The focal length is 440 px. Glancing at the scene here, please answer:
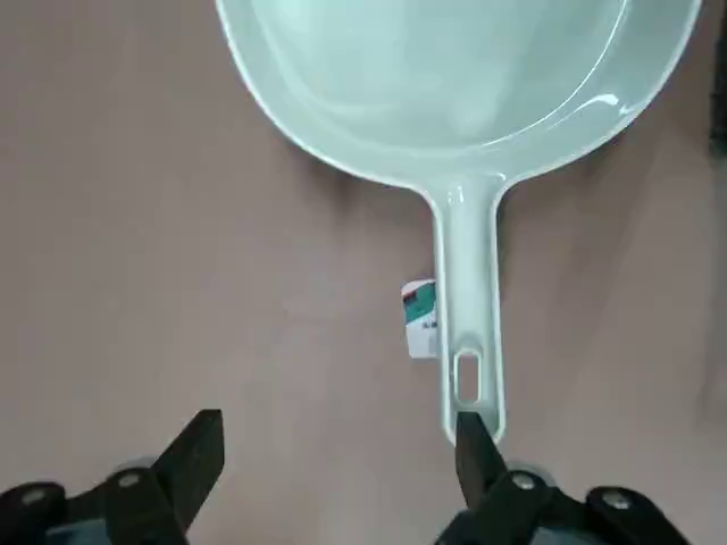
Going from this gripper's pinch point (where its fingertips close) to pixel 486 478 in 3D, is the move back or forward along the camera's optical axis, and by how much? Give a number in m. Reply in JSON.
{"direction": "back", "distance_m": 0.051}

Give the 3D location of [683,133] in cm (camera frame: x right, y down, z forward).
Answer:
(18.2, -8.4, 25.1)

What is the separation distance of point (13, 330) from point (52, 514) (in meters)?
0.289

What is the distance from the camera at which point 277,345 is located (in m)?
0.307

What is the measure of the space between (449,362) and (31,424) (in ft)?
1.093

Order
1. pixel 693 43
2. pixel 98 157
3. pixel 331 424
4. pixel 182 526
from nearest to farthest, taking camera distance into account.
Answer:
pixel 182 526 < pixel 693 43 < pixel 98 157 < pixel 331 424

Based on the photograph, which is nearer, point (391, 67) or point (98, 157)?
point (391, 67)

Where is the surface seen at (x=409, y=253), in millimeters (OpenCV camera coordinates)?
(28, -16, 281)

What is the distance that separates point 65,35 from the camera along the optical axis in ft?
0.816

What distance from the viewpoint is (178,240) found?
0.937 ft

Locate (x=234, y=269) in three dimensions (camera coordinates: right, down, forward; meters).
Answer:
(-0.086, -0.006, 0.291)

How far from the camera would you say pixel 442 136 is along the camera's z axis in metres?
0.254

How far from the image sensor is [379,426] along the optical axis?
326mm

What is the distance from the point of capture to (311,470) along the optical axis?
342 millimetres

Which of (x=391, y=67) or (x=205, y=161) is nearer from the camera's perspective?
(x=391, y=67)

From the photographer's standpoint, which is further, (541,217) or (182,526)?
(541,217)

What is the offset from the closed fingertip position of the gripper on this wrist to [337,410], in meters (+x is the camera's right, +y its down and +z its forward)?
(-0.012, 0.046, 0.167)

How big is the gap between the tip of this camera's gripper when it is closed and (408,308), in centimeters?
14.4

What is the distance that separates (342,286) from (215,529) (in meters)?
0.246

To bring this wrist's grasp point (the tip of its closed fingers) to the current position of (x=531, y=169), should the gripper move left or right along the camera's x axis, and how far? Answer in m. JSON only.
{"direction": "right", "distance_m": 0.085}

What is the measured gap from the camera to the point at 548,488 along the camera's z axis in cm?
9.5

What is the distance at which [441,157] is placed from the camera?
24.7 cm

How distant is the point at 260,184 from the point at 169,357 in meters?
0.144

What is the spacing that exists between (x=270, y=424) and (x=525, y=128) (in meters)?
0.265

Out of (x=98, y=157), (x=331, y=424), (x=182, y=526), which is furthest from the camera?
(x=331, y=424)

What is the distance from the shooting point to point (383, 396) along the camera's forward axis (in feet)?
1.040

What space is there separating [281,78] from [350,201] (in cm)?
7.9
